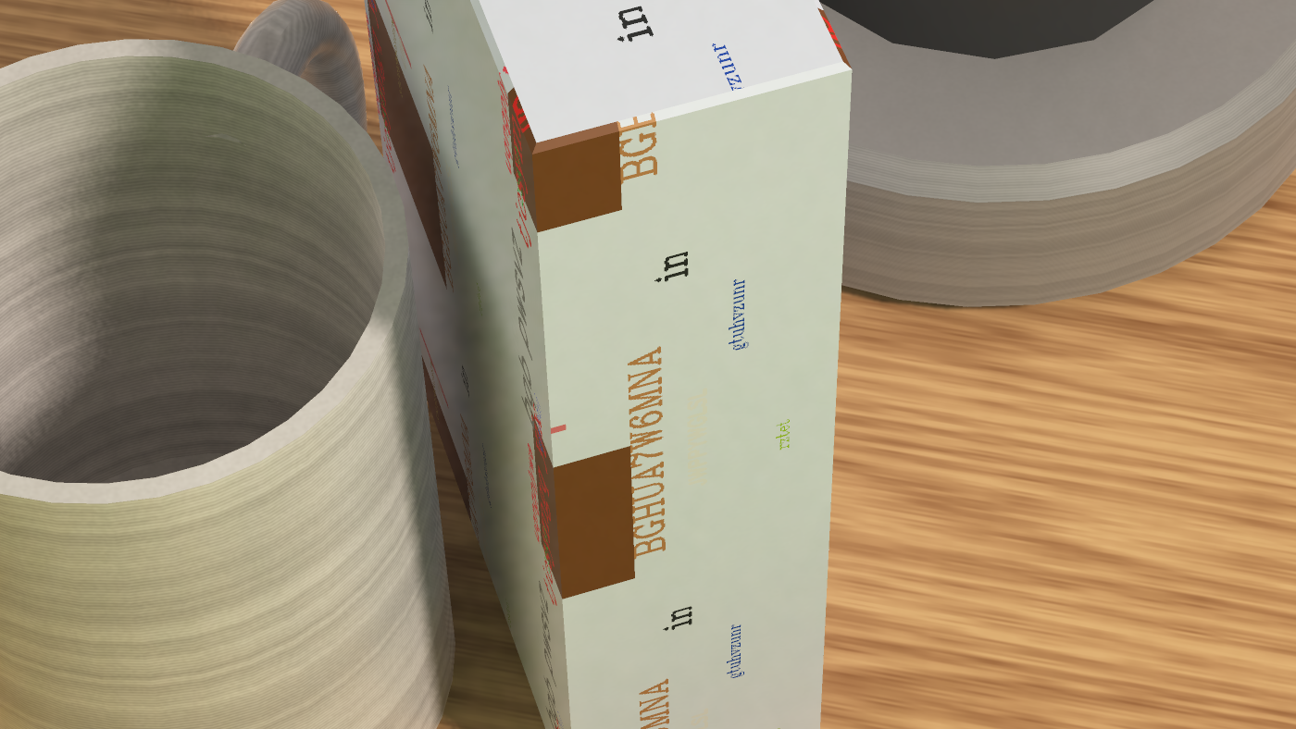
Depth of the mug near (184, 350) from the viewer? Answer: 0.524 m
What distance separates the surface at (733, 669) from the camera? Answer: 0.492 m
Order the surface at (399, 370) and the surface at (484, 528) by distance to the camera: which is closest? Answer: The surface at (399, 370)
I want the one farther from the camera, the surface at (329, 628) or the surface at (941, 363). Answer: The surface at (941, 363)
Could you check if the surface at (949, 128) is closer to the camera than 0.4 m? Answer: No
